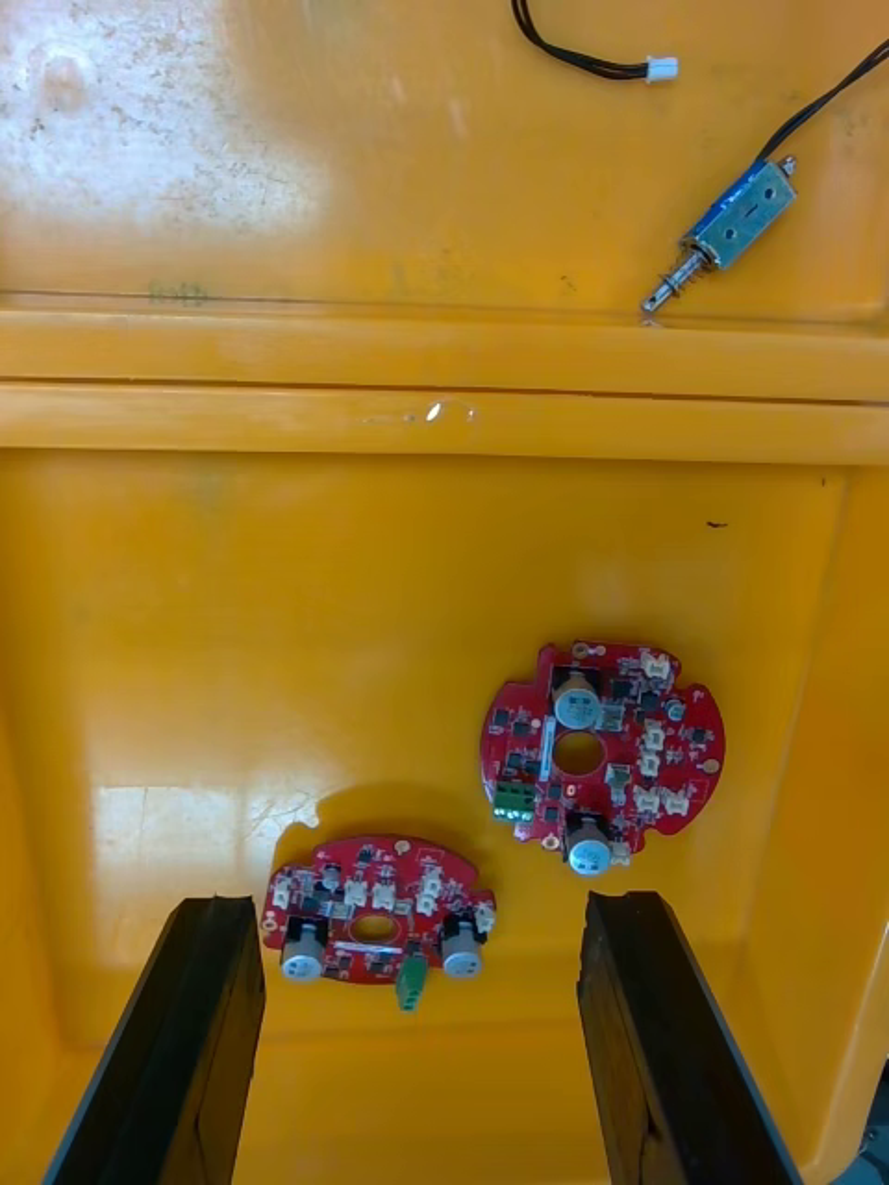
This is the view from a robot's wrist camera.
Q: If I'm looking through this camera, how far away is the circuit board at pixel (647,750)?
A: 27.2 cm
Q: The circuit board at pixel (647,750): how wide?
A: 9.1 cm
